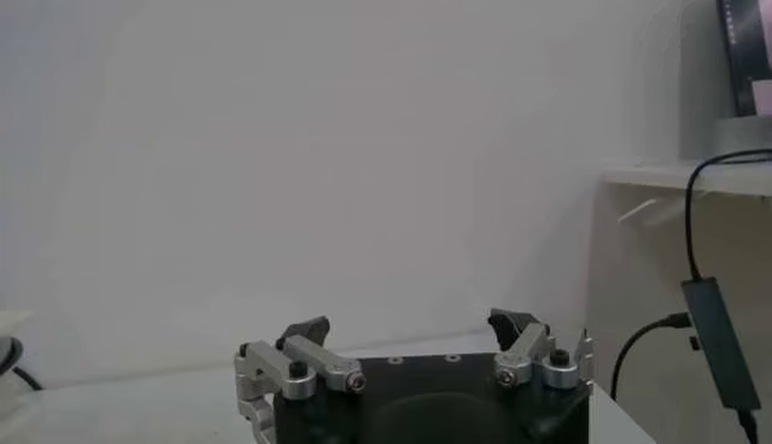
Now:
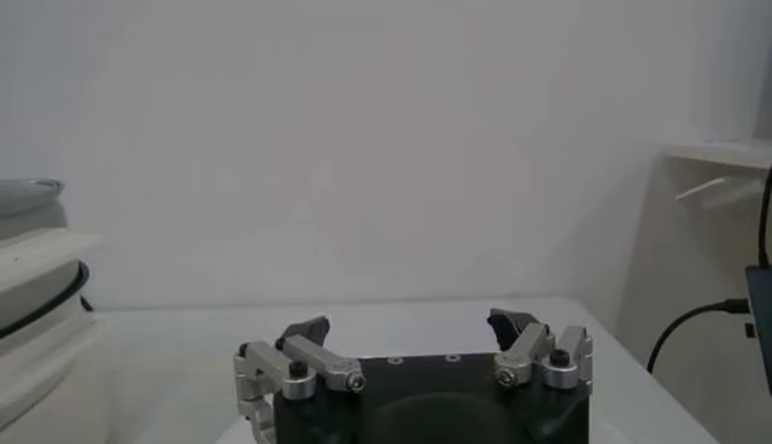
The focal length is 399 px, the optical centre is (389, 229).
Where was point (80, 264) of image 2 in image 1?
[13, 342]
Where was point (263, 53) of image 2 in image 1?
[211, 114]
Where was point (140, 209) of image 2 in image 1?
[93, 275]
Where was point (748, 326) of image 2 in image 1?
[692, 339]
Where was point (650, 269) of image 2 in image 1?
[607, 290]
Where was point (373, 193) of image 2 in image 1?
[330, 240]
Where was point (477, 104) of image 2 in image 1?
[422, 147]
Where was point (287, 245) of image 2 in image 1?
[248, 299]
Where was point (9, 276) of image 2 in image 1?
out of view
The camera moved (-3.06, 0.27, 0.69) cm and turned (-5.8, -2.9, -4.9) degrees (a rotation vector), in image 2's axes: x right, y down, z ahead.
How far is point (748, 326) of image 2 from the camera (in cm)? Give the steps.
In image 1: (692, 339)
Lens distortion: small
Without the rotation = (692, 339) rotated by (5.8, 2.9, 4.9) degrees = (707, 327)
Disparity in x = 707 - 748 = -41 px
Pixels from centre = 707 - 389 = 318 px
Depth = (focal length * move right - pixels from centre * move ahead) / disparity = (399 * (-3.06) - 318 * 0.69) / (-41) = (-1220.94 - 219.42) / (-41) = -1440.36 / (-41) = 35.1 cm
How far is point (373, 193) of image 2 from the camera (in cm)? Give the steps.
In image 1: (330, 240)
Lens distortion: small
Without the rotation = (330, 240) rotated by (5.8, 2.9, 4.9) degrees = (351, 195)
Disparity in x = 351 - 373 = -22 px
Pixels from centre = 351 - 389 = -38 px
Depth = (focal length * move right - pixels from centre * move ahead) / disparity = (399 * (-3.06) - (-38) * 0.69) / (-22) = (-1220.94 - (-26.22)) / (-22) = -1194.72 / (-22) = 54.3 cm
